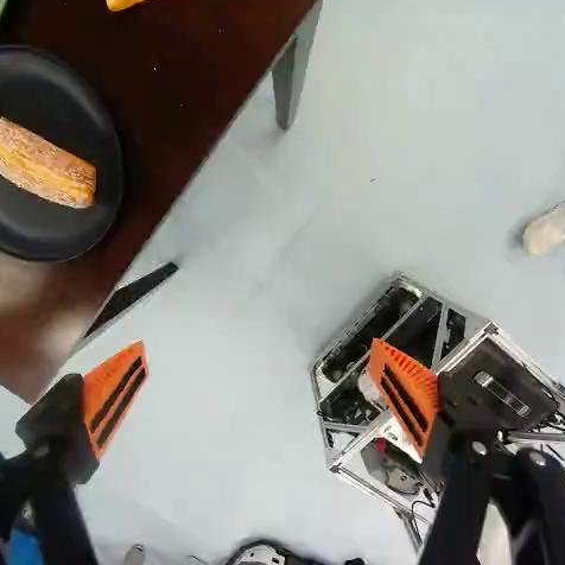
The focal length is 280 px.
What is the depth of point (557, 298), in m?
1.18
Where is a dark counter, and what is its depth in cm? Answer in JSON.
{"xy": [181, 67], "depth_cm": 33.2}
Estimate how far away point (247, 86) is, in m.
0.34
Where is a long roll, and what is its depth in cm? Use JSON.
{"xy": [40, 164], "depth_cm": 31.9}
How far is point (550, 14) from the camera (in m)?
0.87
